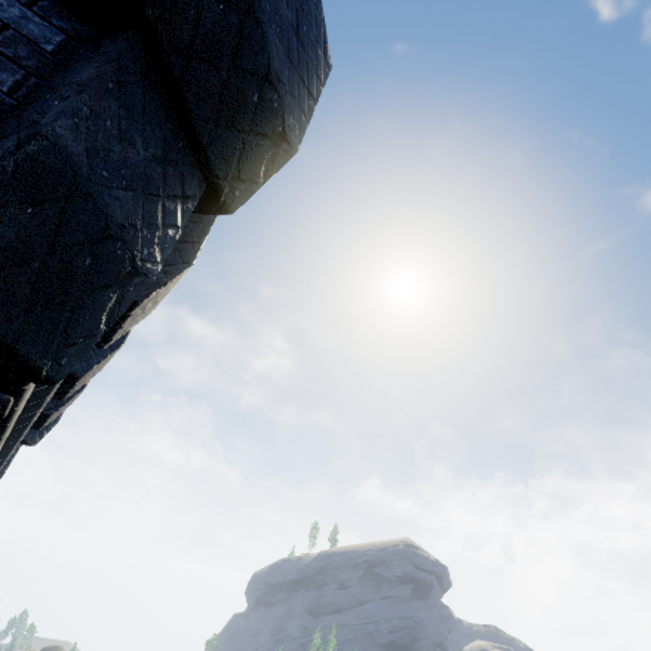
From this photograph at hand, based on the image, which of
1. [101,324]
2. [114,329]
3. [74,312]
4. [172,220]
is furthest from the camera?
[114,329]

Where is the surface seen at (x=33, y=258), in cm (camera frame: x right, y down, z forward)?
(-112, -26, 184)

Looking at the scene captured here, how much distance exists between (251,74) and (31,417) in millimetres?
3739

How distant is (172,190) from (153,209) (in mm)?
196

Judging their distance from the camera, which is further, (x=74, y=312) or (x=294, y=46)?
(x=294, y=46)

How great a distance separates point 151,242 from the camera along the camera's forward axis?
2356 millimetres

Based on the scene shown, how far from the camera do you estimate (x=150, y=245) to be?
2347 mm

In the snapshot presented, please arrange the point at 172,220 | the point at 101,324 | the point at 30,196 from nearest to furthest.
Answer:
the point at 30,196, the point at 101,324, the point at 172,220

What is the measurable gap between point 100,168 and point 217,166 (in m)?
0.83

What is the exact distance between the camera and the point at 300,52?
10.1 ft

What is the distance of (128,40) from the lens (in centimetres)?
206

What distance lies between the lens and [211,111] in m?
2.50

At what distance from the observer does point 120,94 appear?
203 cm

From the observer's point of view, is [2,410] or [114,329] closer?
[2,410]

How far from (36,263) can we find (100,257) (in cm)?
28

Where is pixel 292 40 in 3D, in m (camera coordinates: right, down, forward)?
(-0.21, -1.83, 2.95)

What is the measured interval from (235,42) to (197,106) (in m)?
0.40

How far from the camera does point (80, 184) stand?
1902 mm

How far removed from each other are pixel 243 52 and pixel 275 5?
0.41 meters

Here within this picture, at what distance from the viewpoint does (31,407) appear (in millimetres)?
4037

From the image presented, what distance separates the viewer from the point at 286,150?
3.13 m

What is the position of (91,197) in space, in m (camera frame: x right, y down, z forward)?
(-0.96, -0.53, 1.96)

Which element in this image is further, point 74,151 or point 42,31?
point 42,31
